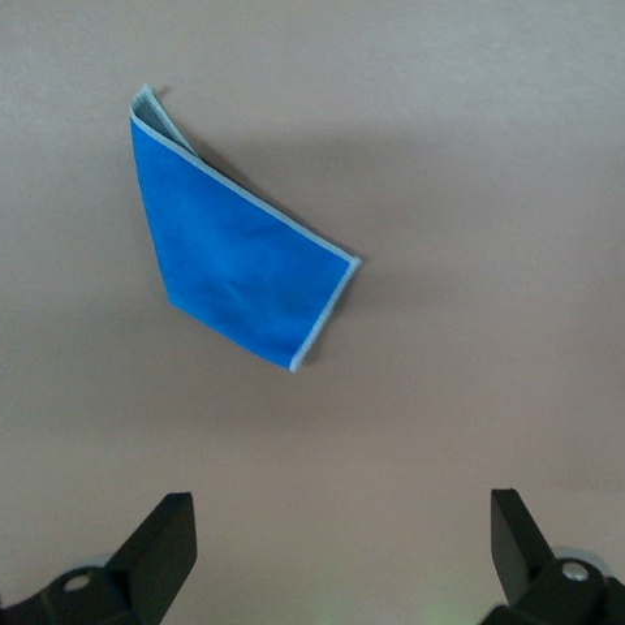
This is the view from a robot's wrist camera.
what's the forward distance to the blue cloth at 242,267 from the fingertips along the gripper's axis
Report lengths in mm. Still 280 millimeters.
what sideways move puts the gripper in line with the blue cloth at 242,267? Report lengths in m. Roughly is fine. It's 0.10 meters left.
